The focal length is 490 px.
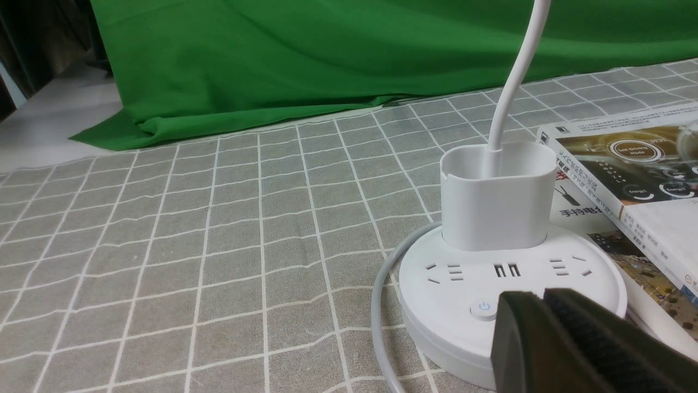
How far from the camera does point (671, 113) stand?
0.439 meters

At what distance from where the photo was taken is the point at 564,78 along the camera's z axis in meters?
0.631

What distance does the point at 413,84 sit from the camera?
63.1 cm

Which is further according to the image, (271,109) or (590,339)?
(271,109)

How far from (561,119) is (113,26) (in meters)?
0.527

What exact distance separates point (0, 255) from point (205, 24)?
1.076 ft

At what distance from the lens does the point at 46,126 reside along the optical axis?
0.710m

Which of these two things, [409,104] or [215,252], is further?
[409,104]

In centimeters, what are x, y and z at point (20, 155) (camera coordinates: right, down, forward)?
(-42.0, -6.0, 63.0)

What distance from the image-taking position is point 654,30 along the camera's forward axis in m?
0.630

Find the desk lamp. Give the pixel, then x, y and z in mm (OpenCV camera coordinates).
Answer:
[493,218], at (89, 10, 310)

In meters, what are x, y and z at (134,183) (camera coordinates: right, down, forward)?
(-0.230, -0.021, 0.527)

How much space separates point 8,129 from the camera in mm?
723

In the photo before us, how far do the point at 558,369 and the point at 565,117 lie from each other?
50.7 cm

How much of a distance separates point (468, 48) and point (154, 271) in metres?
0.446

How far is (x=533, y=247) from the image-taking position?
322 millimetres

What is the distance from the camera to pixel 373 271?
363 millimetres

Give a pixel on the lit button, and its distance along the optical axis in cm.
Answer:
(484, 309), 27.7 cm

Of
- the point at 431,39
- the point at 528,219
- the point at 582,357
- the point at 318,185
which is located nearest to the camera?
the point at 582,357
